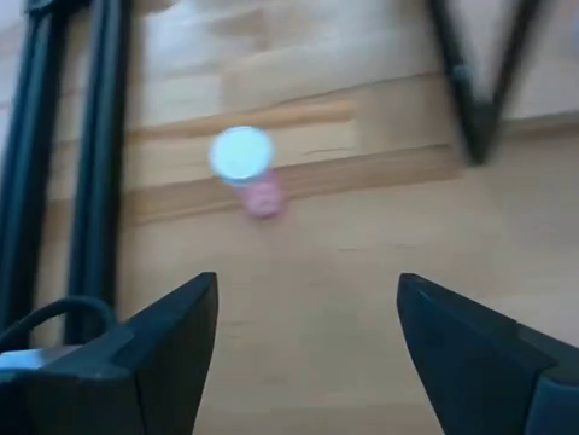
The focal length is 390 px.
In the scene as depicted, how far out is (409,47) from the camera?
0.286m

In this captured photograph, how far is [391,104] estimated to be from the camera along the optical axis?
272 millimetres

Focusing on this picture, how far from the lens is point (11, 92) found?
303mm

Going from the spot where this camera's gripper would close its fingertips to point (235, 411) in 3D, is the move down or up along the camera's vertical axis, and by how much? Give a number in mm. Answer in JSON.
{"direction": "down", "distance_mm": 88}

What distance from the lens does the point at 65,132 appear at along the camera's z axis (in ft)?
0.943

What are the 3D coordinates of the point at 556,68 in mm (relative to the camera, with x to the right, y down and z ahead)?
(148, -83, 221)

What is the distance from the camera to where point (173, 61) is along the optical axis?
0.303 m

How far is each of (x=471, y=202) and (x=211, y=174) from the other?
0.168m

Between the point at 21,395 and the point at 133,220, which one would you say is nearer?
the point at 21,395

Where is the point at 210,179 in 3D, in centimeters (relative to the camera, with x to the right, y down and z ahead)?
(-5.4, -2.6, 26.5)

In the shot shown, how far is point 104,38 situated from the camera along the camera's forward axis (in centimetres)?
30.1

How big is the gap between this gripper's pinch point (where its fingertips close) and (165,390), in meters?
0.051

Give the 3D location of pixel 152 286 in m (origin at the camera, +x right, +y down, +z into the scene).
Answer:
(-0.087, 0.044, 0.243)

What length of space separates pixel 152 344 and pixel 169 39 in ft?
1.001

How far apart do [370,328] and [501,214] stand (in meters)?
0.106

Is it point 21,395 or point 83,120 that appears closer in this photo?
point 21,395

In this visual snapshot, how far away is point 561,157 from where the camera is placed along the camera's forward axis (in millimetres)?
250

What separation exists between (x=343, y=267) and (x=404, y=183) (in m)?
0.068

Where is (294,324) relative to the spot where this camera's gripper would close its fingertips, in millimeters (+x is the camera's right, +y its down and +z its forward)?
(-3, 43, 119)

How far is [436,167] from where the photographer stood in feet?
0.834

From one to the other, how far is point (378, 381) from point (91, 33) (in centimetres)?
32.3

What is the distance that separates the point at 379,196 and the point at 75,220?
0.195 metres

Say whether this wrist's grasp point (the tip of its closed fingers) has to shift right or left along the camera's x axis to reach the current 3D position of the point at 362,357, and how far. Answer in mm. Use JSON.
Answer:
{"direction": "right", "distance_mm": 35}

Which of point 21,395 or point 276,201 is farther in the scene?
point 276,201

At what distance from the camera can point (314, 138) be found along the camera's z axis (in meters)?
0.269
